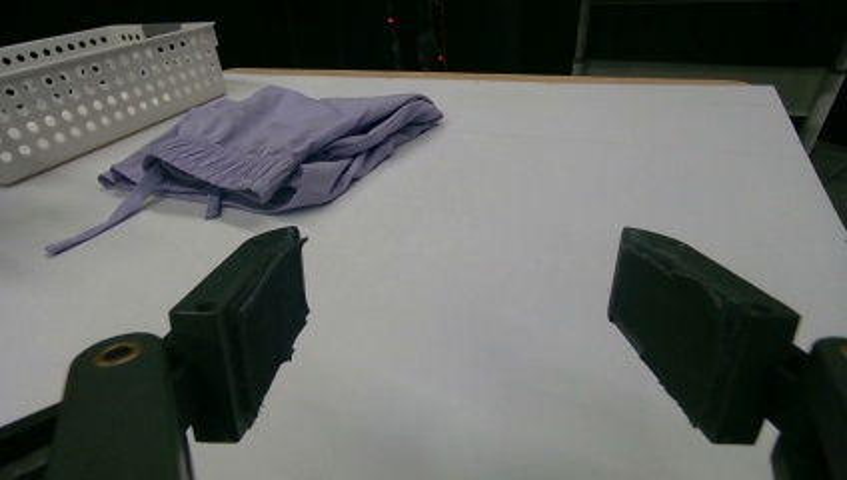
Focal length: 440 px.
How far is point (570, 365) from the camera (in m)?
0.17
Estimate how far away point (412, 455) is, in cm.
14.8
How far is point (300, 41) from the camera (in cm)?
160.8
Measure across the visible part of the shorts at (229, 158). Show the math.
Physical span ≈ 28.7 cm
Edge pixels: (100, 182), (440, 119)
Span in the image = √((440 - 100)² + (182 - 119)²) = 346 px
